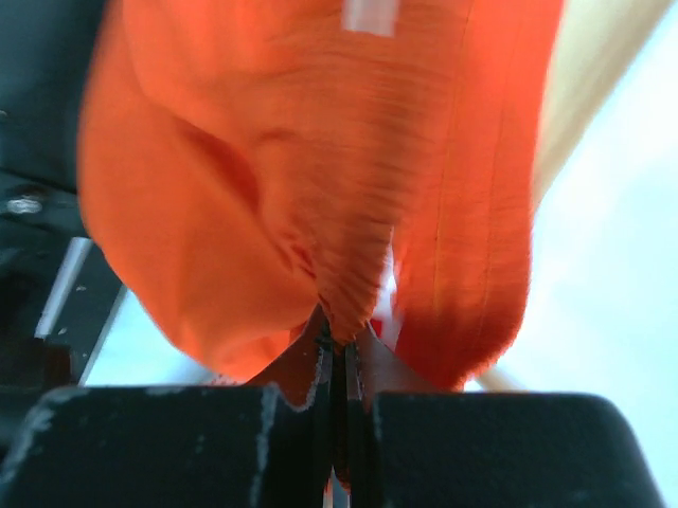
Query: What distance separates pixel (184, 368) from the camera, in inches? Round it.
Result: around 16in
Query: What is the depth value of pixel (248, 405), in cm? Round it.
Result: around 3cm
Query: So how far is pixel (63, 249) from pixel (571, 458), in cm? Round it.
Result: around 35cm
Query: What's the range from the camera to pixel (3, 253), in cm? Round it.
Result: around 28cm
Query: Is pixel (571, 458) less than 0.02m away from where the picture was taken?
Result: nope
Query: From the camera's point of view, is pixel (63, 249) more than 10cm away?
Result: yep
